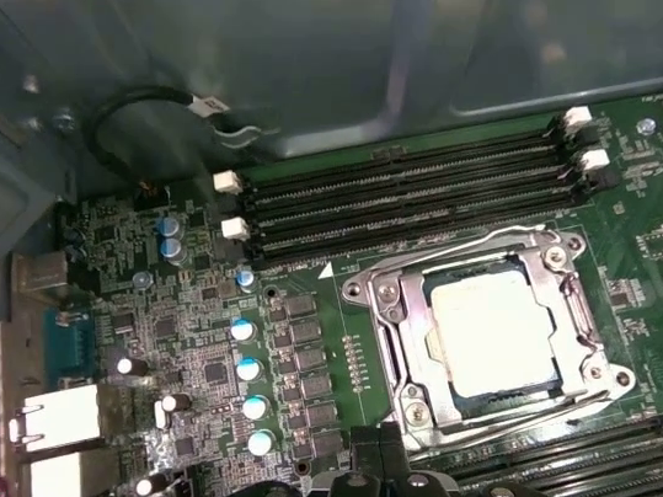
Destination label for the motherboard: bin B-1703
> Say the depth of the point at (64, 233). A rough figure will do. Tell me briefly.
20 centimetres from the camera.
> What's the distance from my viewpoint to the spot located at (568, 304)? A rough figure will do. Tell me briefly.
Looks like 19 centimetres.
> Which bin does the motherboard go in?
The motherboard goes in bin B-1703.
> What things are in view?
A green motherboard with a processor in its socket, black memory slots, capacitors, rear ports and a cable inside a grey metal case.
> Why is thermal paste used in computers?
It fills tiny gaps between a chip and its cooler so heat transfers better.
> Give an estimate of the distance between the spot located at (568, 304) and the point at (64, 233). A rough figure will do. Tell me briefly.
Straight line: 20 centimetres.
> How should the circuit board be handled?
Hold it by its edges and ground yourself first to avoid static damage.
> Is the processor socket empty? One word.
No
